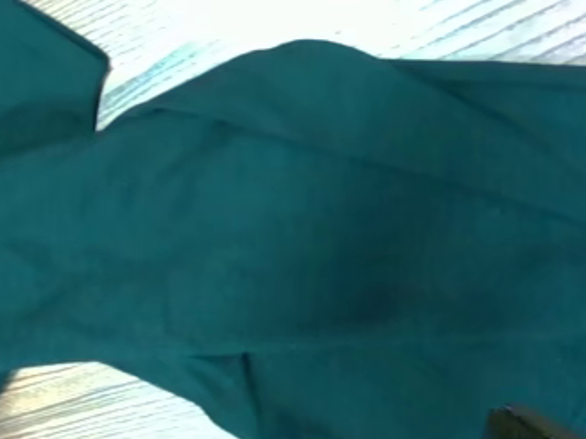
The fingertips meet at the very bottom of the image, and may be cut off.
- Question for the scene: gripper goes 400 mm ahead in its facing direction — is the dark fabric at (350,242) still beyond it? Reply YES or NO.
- NO
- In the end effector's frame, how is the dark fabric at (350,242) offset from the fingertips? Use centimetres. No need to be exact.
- Right 8 cm, down 9 cm and forward 24 cm
